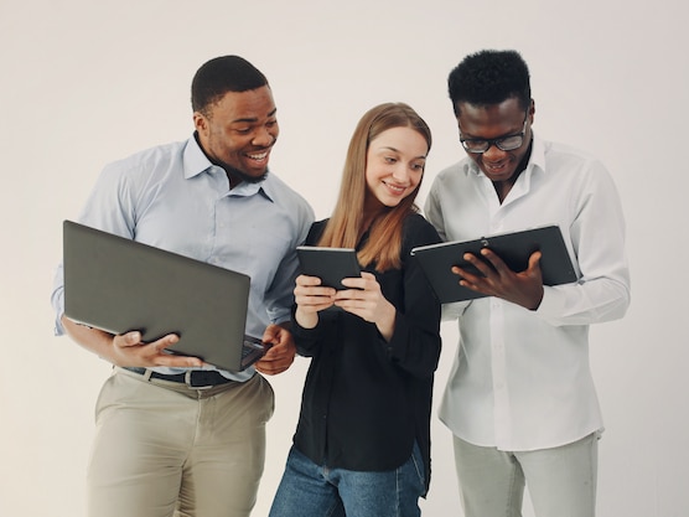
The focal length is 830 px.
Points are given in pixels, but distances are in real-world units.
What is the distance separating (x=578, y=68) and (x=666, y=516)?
2.07m

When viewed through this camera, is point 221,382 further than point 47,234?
No

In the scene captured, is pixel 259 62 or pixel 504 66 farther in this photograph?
pixel 259 62

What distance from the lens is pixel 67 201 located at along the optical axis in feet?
14.2

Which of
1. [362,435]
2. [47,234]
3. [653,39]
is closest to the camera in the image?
[362,435]

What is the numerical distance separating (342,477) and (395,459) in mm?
144

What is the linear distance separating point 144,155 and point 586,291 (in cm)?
124

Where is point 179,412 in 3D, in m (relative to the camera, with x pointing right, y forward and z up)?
(-0.45, 2.28, -0.42)

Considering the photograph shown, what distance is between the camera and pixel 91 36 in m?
4.25

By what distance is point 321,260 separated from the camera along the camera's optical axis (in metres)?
1.92

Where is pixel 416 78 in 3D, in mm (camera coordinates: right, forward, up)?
(348, 3995, 861)

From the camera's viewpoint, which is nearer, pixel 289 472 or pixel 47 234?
pixel 289 472

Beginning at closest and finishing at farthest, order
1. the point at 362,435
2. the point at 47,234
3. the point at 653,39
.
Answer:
the point at 362,435 < the point at 653,39 < the point at 47,234

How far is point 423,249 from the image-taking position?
1.94 meters

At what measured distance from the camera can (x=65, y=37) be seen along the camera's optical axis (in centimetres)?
426

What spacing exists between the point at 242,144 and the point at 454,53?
1984 mm

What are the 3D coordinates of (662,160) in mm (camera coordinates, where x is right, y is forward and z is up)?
(1437, 3752, 443)

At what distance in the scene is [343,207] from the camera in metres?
2.16

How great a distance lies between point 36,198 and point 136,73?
84 cm

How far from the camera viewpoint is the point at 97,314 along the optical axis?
6.82ft

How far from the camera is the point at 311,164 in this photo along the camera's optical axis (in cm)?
410

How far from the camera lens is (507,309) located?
2205 mm

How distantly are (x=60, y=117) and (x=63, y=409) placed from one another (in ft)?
4.98
